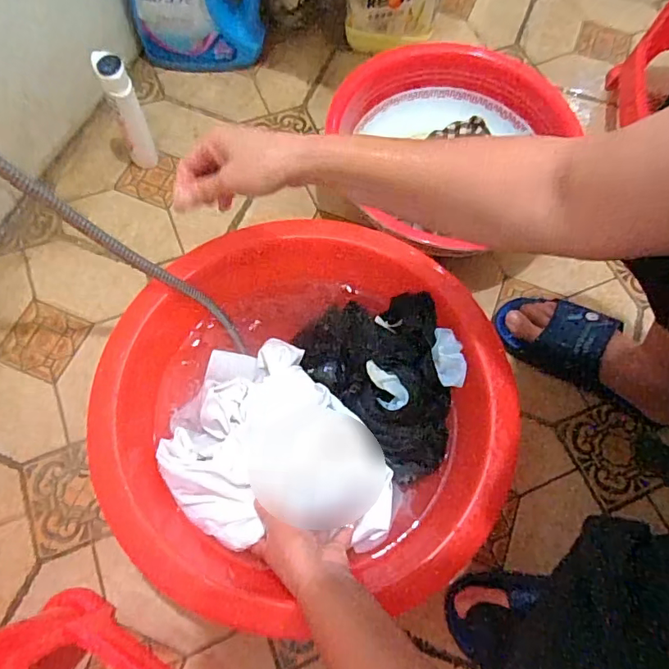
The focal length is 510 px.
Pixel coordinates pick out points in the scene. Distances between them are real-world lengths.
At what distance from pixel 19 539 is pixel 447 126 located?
2.653 ft

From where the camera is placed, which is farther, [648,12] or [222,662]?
[648,12]

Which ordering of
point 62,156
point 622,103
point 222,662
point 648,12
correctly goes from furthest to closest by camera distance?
point 648,12, point 622,103, point 62,156, point 222,662

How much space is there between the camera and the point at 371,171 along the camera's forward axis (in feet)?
1.396

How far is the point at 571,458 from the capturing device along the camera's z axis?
651 millimetres

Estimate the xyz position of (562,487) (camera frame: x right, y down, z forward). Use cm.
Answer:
(28.2, 19.0, 63.5)

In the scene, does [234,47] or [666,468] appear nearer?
[666,468]

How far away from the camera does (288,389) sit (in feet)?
1.921

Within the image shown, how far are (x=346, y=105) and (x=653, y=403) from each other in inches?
23.95

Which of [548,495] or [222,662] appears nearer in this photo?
[222,662]

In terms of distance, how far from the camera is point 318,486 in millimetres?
554

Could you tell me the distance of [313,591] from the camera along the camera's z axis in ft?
1.392

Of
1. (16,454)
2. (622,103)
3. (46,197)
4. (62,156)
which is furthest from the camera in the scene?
(622,103)

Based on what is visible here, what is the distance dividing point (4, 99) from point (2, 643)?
2.113ft

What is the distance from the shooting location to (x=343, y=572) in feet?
1.481

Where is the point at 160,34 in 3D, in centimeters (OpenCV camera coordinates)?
(-27.4, -47.2, 80.5)

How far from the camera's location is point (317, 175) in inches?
16.99

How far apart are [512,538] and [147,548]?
16.20 inches

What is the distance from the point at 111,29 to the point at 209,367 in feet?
1.828

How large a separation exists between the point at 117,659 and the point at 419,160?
52.2 centimetres

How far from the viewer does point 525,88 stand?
2.549ft

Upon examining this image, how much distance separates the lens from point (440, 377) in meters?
0.564

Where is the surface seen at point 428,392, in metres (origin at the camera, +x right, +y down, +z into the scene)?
(0.104, 0.064, 0.564)
